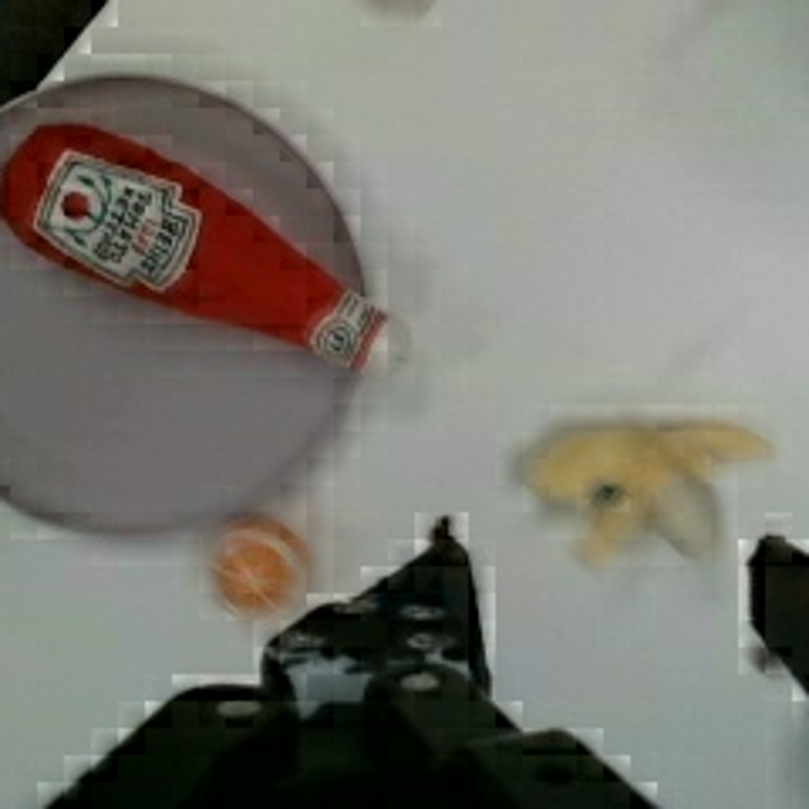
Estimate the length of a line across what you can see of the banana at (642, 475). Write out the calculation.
True size ≈ 6.4 cm
Edges: (642, 419), (642, 537)
Apparent size = 537 - 419 = 118 px
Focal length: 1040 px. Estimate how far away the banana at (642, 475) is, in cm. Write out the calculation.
Distance from the camera = focal length × true size / apparent size = 1040 × 6.4 / 118 = 56.4 cm
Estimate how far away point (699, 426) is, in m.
0.568
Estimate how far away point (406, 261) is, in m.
0.568
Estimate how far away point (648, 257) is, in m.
0.567
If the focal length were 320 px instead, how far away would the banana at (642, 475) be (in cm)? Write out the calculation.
Distance from the camera = focal length × true size / apparent size = 320 × 6.4 / 118 = 17.4 cm
